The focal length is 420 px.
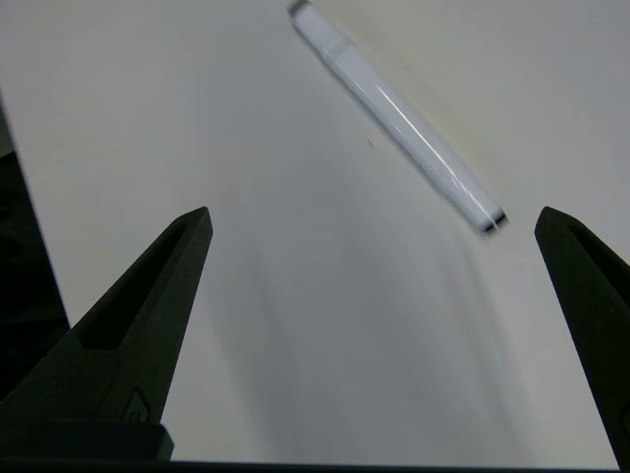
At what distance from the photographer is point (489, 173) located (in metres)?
0.222

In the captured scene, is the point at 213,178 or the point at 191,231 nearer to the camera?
the point at 191,231

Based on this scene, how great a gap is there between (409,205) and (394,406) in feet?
0.347

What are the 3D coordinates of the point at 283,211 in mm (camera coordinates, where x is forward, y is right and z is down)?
(232, -17, -14)

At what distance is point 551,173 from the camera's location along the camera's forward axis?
218 mm

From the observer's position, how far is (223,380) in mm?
227

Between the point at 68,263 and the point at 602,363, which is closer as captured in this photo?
the point at 602,363

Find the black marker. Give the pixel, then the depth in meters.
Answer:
(395, 114), 0.231 meters

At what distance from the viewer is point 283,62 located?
0.246 metres

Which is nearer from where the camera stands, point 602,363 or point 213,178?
point 602,363

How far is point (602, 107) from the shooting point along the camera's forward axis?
0.720ft

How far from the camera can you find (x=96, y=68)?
263mm

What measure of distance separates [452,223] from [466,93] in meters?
0.072

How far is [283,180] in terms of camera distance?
235 millimetres

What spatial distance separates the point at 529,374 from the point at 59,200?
277mm

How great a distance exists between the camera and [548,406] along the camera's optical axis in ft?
0.671

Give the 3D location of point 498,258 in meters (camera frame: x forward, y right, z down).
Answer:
(0.218, 0.096, 0.011)

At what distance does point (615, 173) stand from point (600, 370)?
167 mm
